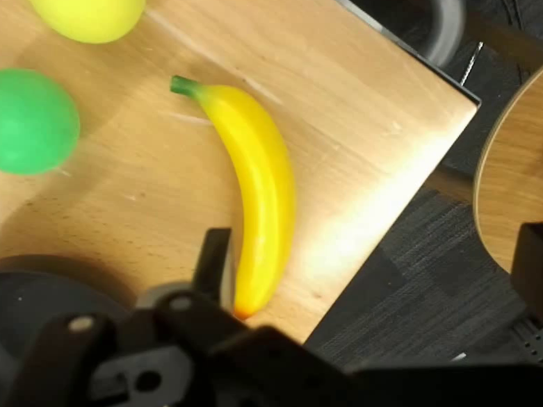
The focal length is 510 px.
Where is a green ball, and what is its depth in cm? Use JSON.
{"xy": [19, 118], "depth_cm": 28.9}
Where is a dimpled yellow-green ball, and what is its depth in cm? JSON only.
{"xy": [90, 8], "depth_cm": 26.9}
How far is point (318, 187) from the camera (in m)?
0.371
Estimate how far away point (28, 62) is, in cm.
31.9
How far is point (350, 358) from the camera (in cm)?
146.4
